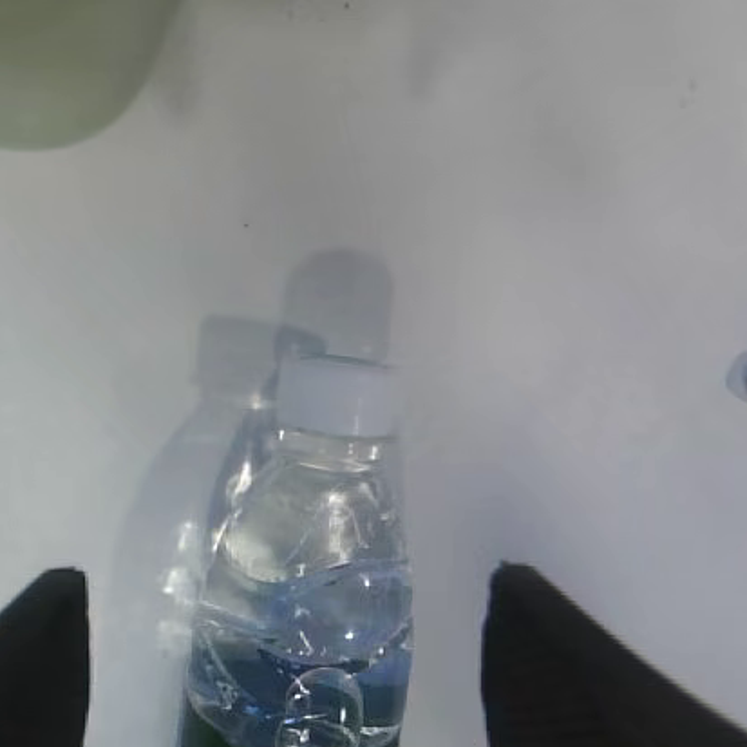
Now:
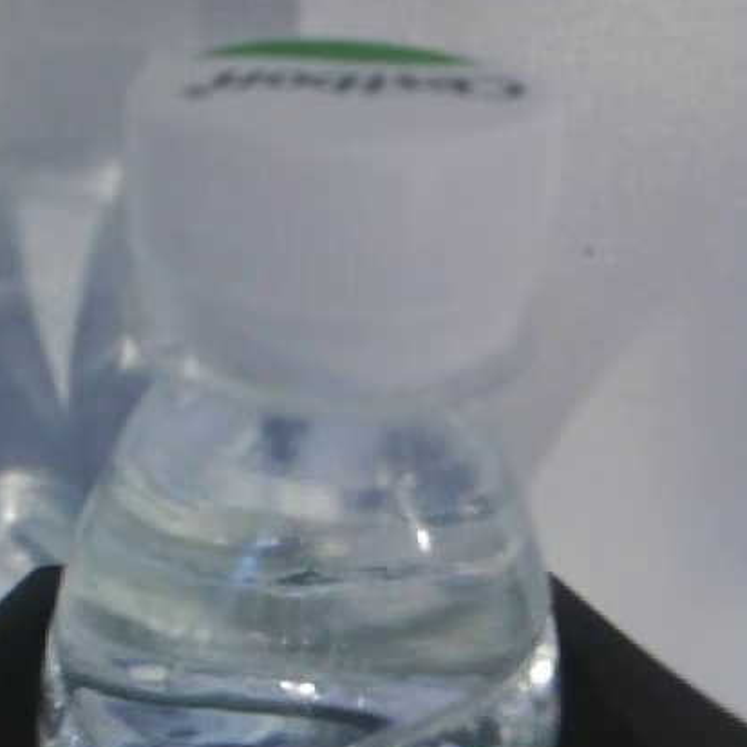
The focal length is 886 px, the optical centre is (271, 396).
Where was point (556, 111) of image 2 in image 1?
[411, 392]
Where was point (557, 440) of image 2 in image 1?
[421, 538]
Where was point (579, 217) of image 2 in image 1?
[423, 434]
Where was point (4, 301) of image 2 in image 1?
[202, 441]
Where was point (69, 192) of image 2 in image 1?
[236, 401]
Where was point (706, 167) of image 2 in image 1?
[469, 420]
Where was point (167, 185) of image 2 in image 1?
[272, 401]
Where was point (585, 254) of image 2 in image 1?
[426, 450]
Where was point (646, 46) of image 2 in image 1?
[442, 374]
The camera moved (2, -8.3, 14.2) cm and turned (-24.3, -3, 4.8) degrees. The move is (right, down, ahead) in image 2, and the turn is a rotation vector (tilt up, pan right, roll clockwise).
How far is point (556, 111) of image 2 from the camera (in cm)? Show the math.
Same point in image 1: (411, 392)
Lens distortion: small
Without the rotation = (411, 392) rotated by (24.3, 3, -4.8) degrees = (459, -27)
Disparity in y = -27 - 111 = -138 px
Pixels from centre = -27 - 396 = -423 px
Depth = (focal length × move down - pixels from centre × move ahead) / disparity = (886 × (-8.3) - (-423) × 14.2) / (-138) = (-7353.8 - (-6006.6)) / (-138) = -1347.2 / (-138) = 9.8 cm
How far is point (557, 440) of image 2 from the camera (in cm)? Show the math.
Same point in image 1: (421, 538)
Lens distortion: small
Without the rotation = (421, 538) rotated by (24.3, 3, -4.8) degrees = (470, 139)
Disparity in y = 139 - 440 = -301 px
Pixels from centre = 139 - 396 = -257 px
Depth = (focal length × move down - pixels from centre × move ahead) / disparity = (886 × (-8.3) - (-257) × 14.2) / (-301) = (-7353.8 - (-3649.4)) / (-301) = -3704.4 / (-301) = 12.3 cm
